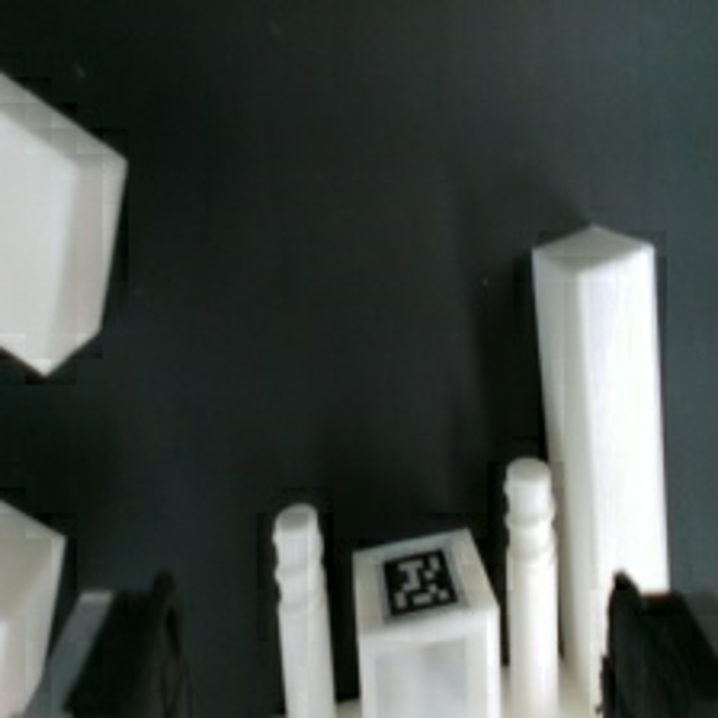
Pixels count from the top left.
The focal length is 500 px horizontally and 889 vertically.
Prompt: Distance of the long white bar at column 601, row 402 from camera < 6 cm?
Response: no

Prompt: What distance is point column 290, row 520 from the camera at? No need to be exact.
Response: 15 cm

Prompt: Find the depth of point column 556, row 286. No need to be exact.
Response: 14 cm

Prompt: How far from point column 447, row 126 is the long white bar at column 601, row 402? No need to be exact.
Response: 6 cm

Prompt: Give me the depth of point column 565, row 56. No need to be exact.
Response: 15 cm

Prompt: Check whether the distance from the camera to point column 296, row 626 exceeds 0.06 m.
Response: yes

